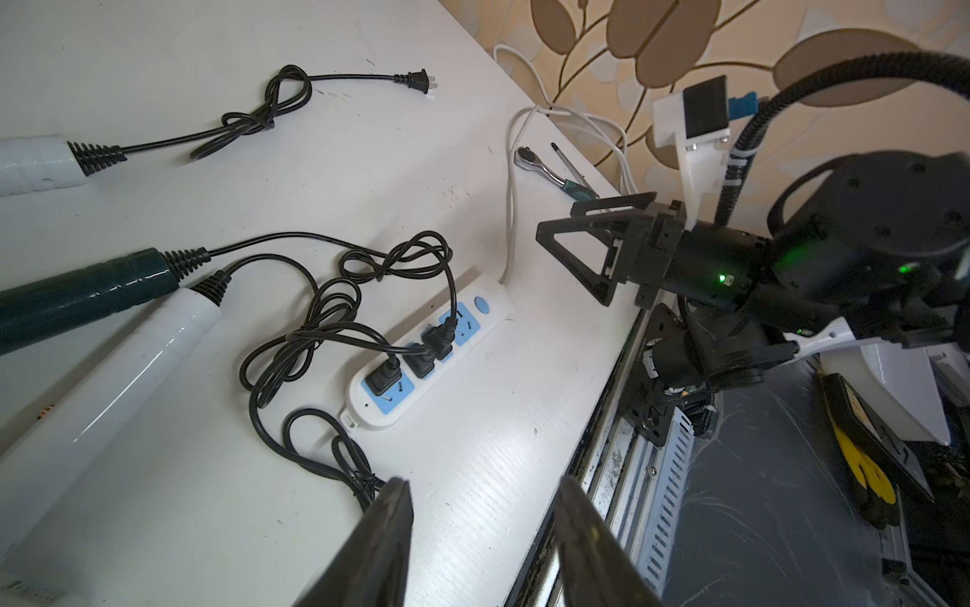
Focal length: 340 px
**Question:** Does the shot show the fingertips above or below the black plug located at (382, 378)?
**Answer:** Below.

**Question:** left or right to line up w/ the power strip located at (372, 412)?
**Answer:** Left.

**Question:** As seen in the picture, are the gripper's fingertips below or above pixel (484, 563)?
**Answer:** Above.

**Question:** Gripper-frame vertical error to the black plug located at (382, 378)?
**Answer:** Down 9.0 centimeters.

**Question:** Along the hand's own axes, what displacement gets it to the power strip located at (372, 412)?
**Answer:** Left 9.0 centimeters; down 10.9 centimeters; forward 14.4 centimeters.

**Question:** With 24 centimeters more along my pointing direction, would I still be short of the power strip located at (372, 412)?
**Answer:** No.

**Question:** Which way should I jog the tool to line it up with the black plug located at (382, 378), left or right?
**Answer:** Left.

